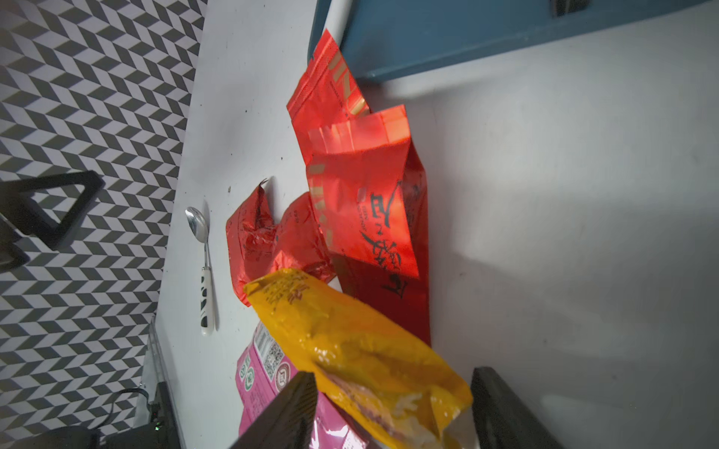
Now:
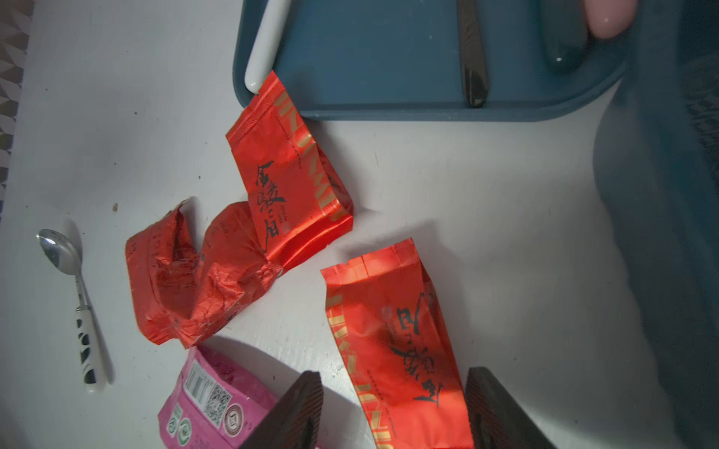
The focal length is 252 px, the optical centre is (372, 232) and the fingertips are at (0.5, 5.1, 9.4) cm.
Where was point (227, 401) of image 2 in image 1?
[280, 358]
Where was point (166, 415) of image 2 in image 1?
[241, 362]
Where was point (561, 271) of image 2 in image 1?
out of view
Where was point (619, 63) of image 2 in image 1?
out of view
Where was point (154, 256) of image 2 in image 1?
[242, 222]
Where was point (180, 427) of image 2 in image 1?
[247, 374]
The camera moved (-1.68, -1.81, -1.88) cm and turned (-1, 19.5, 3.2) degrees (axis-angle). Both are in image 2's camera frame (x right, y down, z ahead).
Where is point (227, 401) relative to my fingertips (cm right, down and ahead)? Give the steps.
In image 1: (280, 358)
Lens distortion: small
Without the rotation = (280, 358) rotated by (1, -19.5, -3.2) degrees = (175, 387)
Parallax in x = 175 - 227 = -52 px
Pixels from centre = 175 - 372 = -197 px
Depth = (focal length * move right - pixels from centre * move ahead) / parallax = (252 * (-1.68) - (-197) * (-1.88)) / (-52) = (-423.36 - 370.36) / (-52) = -793.72 / (-52) = 15.3 cm
Right of the camera ~ -9.0 cm
Down from the camera ~ 9.6 cm
From the fingertips = (right, down, depth) - fingertips = (-9.0, 9.6, 15.3) - (0.5, 5.1, 9.4) = (-9.5, 4.5, 5.9) cm
Would closing now pinch that exact spot? no
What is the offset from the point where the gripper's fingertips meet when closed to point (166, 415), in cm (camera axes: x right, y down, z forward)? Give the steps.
In image 1: (241, 362)
Lens distortion: small
Without the rotation = (241, 362) rotated by (1, -19.5, -3.2) degrees = (116, 405)
Parallax in x = 116 - 166 = -50 px
Pixels from centre = 116 - 372 = -256 px
Depth = (focal length * move right - pixels from centre * move ahead) / parallax = (252 * (-1.68) - (-256) * (-1.88)) / (-50) = (-423.36 - 481.28) / (-50) = -904.64 / (-50) = 18.1 cm
Right of the camera ~ -15.0 cm
Down from the camera ~ 12.3 cm
From the fingertips = (right, down, depth) - fingertips = (-15.0, 12.3, 18.1) - (0.5, 5.1, 9.4) = (-15.5, 7.2, 8.7) cm
Would closing now pinch that exact spot? no
